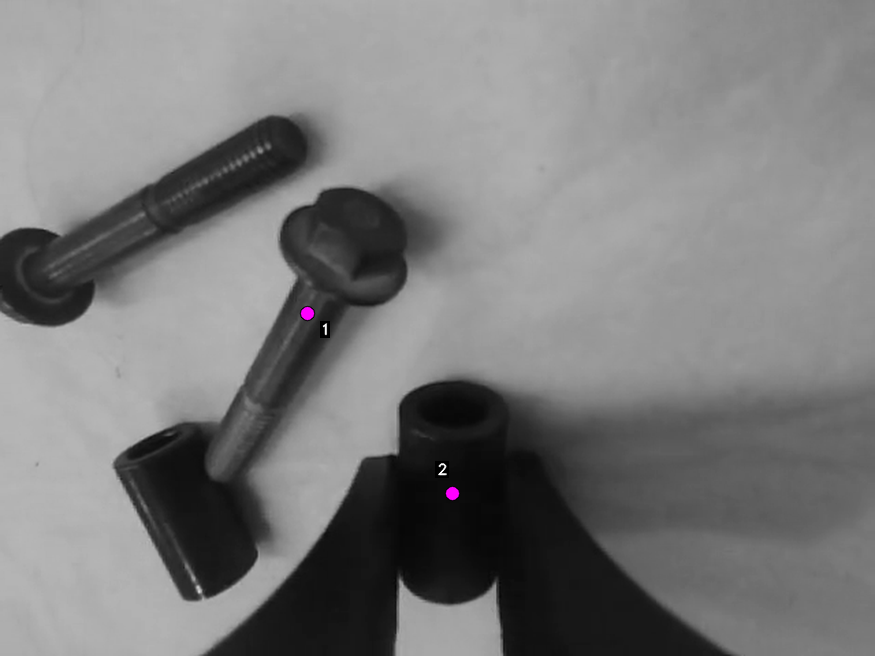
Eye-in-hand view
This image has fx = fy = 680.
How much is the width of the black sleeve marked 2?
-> 1.6 cm
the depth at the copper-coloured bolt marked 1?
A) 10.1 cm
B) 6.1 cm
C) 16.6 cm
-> A
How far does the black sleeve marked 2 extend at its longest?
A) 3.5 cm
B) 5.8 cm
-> A
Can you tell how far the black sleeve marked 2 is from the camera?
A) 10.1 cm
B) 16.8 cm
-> A
